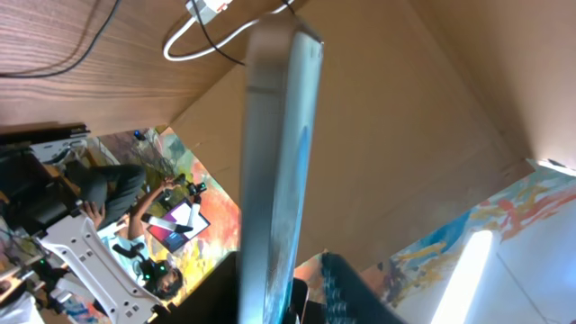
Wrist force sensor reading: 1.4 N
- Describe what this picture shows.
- A tilted close-up shows a thin, flat object with a bluish face in front of the camera, with a brown surface, cables, people and a colourful mural wall behind it.
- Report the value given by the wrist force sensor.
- The wrist force sensor reads 1.4 N.
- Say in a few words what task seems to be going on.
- Handling a thin, flat object
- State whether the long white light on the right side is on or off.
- The long white light is on.
- Please estimate how far the spot @ (274, 162) lies from pixel (548, 284).
- 2997 millimeters
